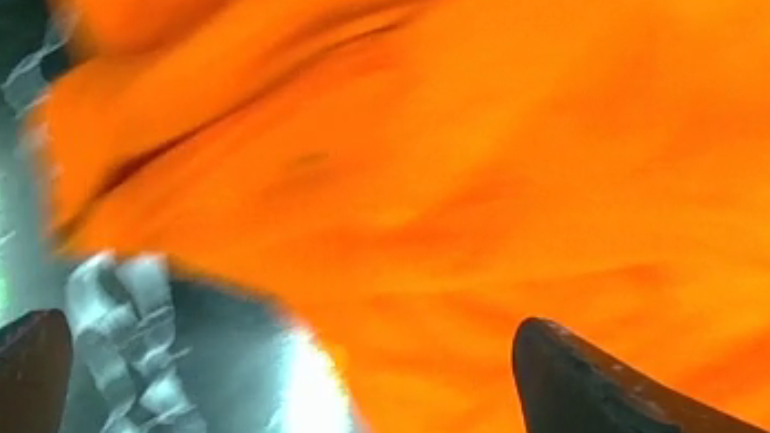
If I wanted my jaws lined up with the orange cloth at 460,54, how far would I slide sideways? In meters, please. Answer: 0.039 right
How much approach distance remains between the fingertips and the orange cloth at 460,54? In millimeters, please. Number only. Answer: 84
